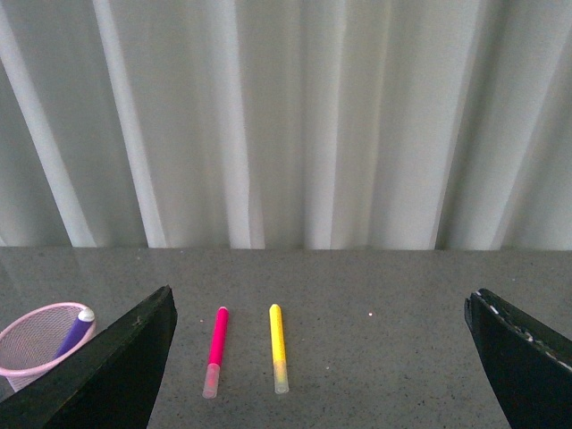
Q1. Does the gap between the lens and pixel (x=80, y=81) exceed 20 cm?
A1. Yes.

